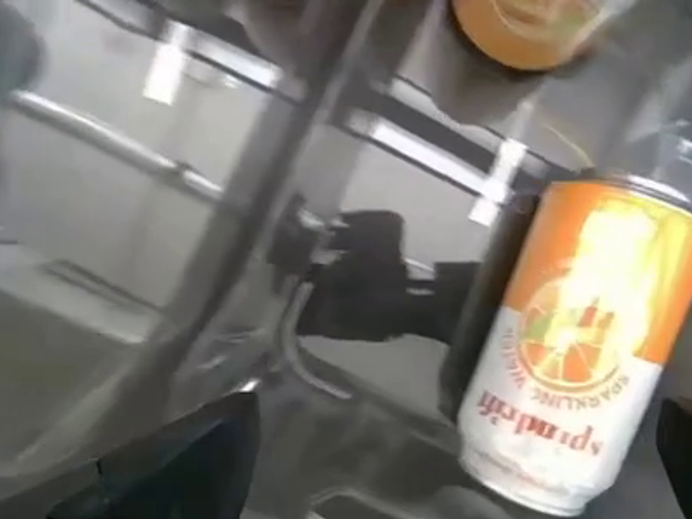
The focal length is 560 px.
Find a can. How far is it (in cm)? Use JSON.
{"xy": [620, 245], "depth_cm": 19.6}
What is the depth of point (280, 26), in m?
0.239
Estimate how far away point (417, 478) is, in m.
0.273
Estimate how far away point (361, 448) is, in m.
0.268
